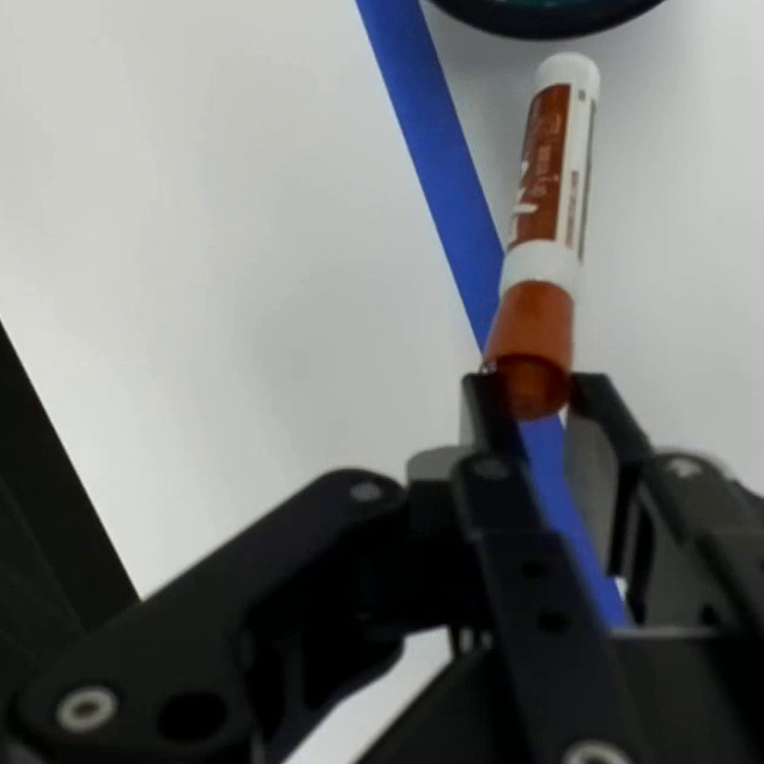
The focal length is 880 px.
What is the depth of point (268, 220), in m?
0.385
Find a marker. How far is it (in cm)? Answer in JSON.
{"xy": [529, 343], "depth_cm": 17.1}
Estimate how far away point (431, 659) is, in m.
0.445
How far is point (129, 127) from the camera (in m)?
0.389
